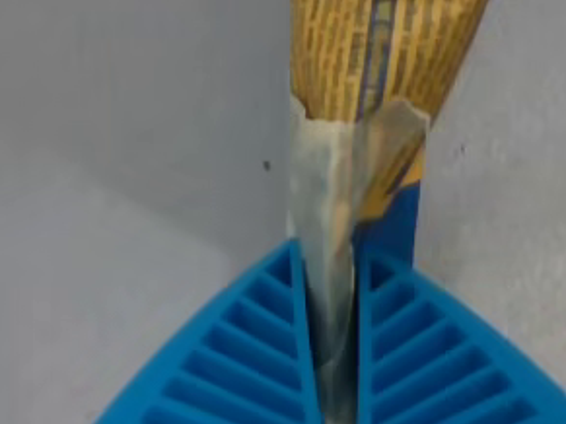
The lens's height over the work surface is 20.5 centimetres.
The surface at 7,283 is 0.0 centimetres above the work surface.
